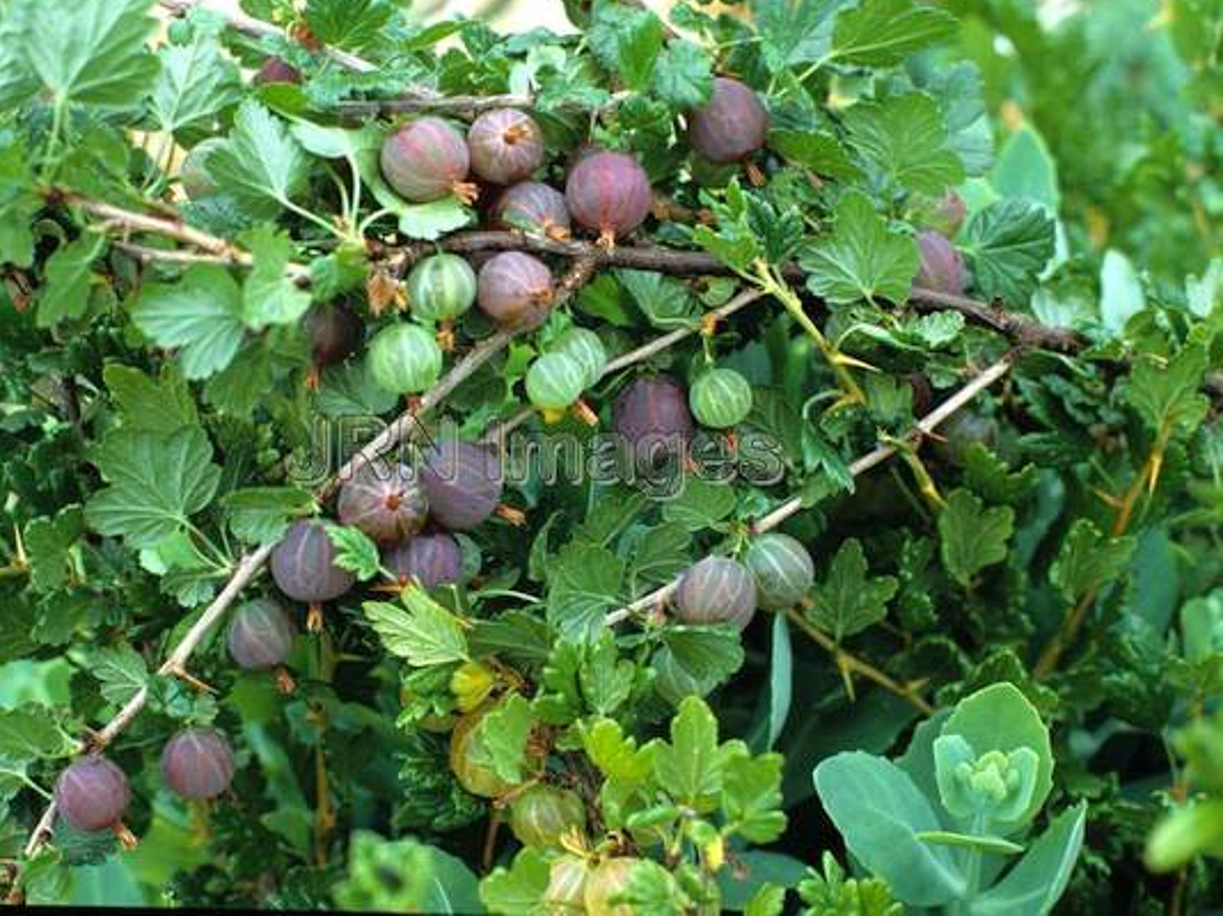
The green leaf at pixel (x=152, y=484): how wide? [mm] 33 mm
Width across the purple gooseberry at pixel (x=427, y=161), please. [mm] 19 mm
